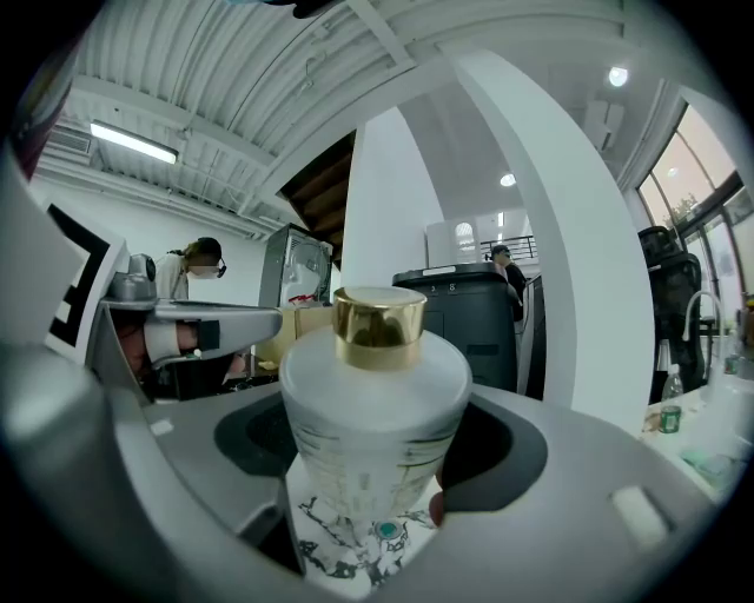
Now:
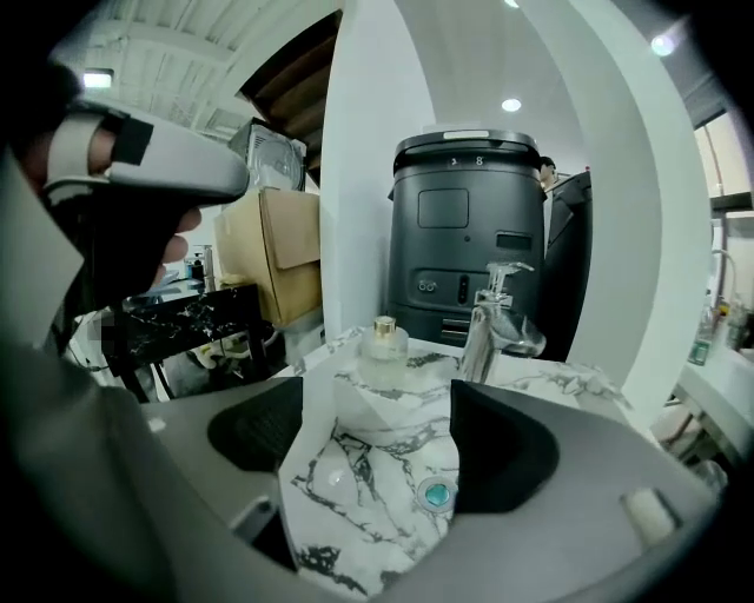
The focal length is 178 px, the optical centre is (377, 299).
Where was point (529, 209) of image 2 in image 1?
[495, 320]
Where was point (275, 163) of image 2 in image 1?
[306, 262]
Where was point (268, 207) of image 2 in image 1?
[301, 324]
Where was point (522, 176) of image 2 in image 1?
[489, 294]
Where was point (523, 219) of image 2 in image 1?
[490, 330]
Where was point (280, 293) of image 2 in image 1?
hidden
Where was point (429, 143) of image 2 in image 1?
[413, 277]
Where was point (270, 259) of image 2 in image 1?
hidden
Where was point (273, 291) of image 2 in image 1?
hidden
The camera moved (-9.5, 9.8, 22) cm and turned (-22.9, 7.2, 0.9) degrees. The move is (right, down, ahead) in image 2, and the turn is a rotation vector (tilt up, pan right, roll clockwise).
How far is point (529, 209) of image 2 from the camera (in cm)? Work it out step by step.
Match in image 1: (495, 320)
Lens distortion: too large to triangulate
Depth by eye ~ 40.6 cm
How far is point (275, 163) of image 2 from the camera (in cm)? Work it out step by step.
Match in image 1: (306, 262)
Lens distortion: too large to triangulate
Depth by eye ~ 103.4 cm
